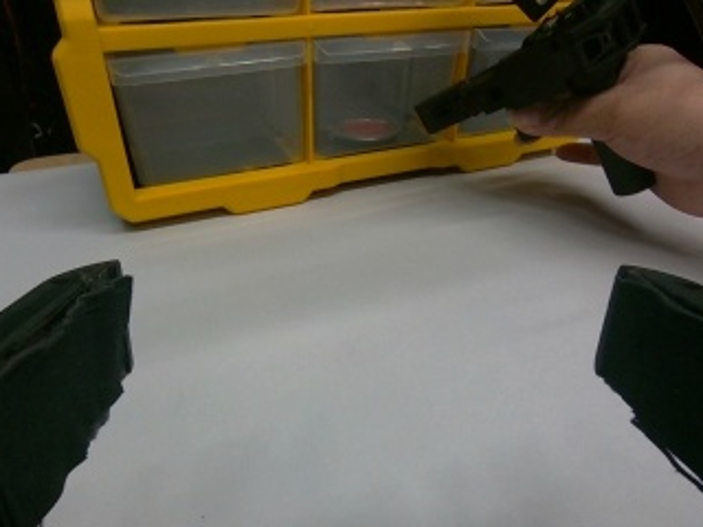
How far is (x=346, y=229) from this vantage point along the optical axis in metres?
0.310

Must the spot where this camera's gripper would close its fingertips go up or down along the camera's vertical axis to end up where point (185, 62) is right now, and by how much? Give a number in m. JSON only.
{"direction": "up", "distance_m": 0.123}

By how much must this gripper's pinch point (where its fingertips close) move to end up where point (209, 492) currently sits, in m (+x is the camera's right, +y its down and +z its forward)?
(-0.050, 0.070, 0.044)

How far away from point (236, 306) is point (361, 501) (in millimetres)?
118

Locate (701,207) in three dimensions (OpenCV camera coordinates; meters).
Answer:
(0.192, -0.031, 0.275)

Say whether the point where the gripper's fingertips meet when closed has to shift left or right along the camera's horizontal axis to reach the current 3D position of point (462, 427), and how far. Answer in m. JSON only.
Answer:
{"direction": "right", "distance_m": 0.041}

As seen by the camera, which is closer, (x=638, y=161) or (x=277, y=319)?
(x=277, y=319)

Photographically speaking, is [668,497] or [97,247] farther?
[97,247]

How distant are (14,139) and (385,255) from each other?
1.161 meters

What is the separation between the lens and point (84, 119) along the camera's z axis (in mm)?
255

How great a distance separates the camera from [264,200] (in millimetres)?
327

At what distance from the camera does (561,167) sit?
405 millimetres

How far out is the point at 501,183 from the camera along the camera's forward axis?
37.7cm

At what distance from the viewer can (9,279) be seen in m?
0.252

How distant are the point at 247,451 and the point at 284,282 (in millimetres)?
106

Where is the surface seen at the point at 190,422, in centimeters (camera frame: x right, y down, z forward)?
(-6.3, 6.2, 18.0)

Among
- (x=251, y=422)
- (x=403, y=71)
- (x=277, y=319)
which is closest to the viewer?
(x=251, y=422)

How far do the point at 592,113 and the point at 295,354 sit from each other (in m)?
0.211

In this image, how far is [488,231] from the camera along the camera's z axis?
313 millimetres

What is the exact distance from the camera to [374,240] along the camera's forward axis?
30.0cm

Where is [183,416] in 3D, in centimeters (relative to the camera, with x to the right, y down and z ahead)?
(-6.6, 6.0, 18.2)

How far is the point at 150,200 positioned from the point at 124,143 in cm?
3.7

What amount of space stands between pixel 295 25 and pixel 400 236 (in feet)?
0.471

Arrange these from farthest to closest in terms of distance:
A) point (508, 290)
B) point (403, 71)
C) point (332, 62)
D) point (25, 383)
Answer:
1. point (403, 71)
2. point (332, 62)
3. point (508, 290)
4. point (25, 383)

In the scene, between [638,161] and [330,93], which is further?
[330,93]

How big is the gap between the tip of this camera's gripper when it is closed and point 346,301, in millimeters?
134

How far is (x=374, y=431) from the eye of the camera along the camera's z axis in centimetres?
18.2
